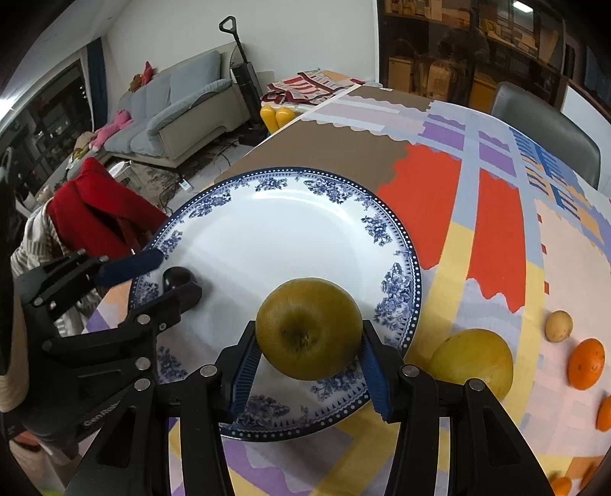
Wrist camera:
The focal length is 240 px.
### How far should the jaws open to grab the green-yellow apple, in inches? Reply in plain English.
The green-yellow apple is roughly 1.8 in across.

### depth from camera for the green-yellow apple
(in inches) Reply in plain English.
The green-yellow apple lies at roughly 3.5 in from the camera.

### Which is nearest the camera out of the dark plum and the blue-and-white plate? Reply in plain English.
For the dark plum versus the blue-and-white plate, closer to the camera is the dark plum.

